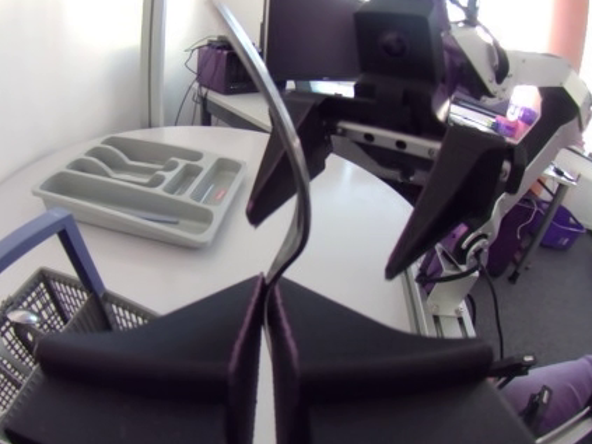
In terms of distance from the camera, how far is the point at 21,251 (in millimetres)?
133

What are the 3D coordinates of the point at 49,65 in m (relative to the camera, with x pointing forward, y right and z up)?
(0.584, -0.655, 0.422)

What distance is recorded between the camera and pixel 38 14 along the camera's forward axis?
0.466m

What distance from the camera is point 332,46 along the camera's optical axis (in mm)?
1266

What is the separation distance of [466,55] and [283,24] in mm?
1067

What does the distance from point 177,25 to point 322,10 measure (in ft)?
2.426

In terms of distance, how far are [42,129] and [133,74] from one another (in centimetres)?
52.4

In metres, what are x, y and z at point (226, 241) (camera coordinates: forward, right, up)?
(0.495, -0.111, -0.032)

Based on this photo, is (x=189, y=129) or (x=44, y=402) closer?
(x=44, y=402)

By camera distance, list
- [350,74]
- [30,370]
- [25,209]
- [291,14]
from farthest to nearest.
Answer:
[350,74]
[291,14]
[25,209]
[30,370]

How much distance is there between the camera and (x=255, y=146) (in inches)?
32.92

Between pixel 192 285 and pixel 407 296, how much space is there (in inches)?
12.12

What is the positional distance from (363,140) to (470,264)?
0.962 feet

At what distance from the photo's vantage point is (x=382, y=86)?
0.526ft

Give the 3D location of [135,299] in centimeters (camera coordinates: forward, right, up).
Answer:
(36.9, -20.8, -10.3)

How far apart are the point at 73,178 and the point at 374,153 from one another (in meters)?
0.564

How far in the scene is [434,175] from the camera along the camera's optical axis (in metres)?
0.127

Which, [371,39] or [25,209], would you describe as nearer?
[371,39]

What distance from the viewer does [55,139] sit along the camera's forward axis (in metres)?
0.695

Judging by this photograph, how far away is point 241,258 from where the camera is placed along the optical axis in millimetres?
471

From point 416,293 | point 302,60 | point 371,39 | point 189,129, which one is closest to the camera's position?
point 371,39

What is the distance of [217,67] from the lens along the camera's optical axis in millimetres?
1192

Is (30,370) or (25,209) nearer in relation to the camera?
(30,370)
